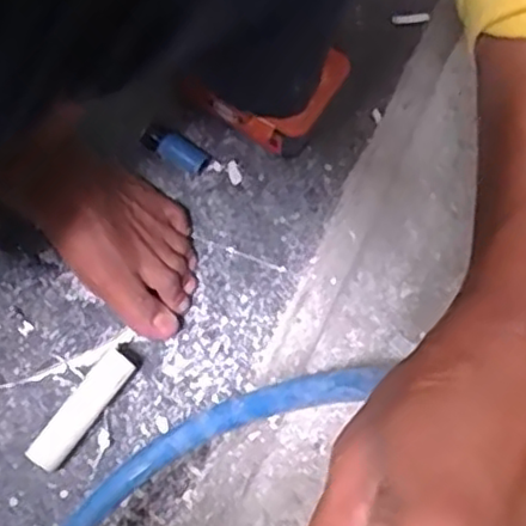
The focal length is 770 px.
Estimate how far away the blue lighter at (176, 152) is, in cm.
65.4
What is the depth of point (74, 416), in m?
0.572
